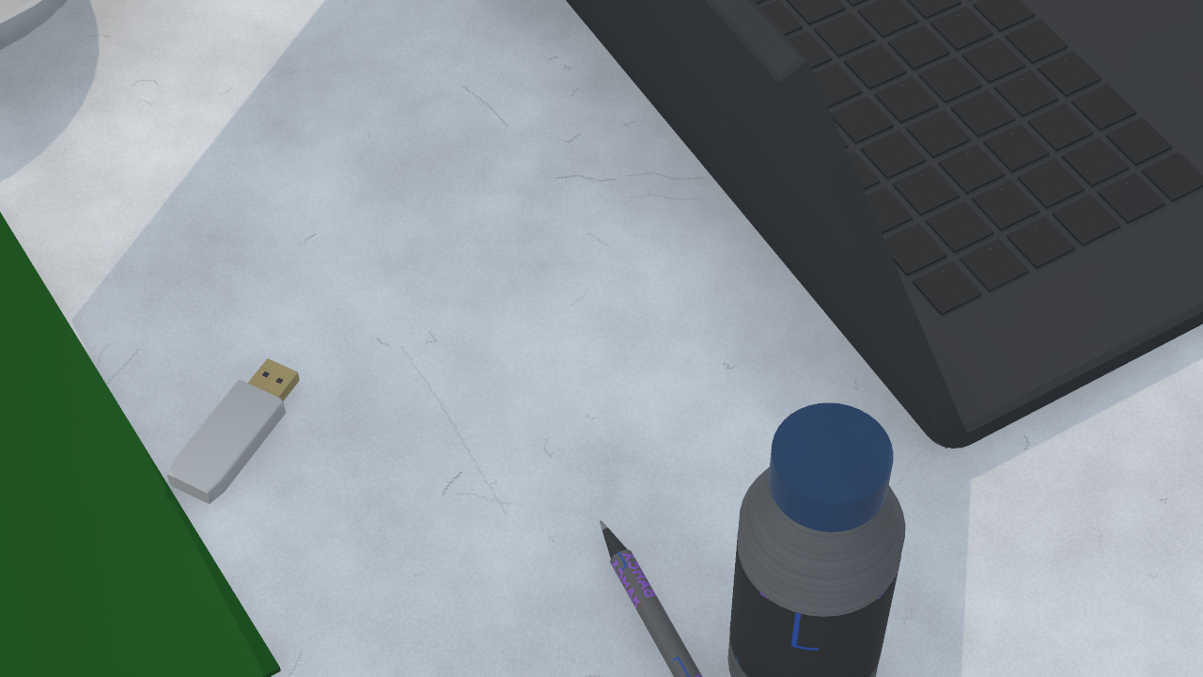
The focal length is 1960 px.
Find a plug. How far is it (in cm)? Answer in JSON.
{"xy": [232, 432], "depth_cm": 60.9}
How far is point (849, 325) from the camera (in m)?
0.62
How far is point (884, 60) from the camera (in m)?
0.70
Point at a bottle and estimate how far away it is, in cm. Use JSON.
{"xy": [817, 550], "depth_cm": 48.9}
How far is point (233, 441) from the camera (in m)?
0.61
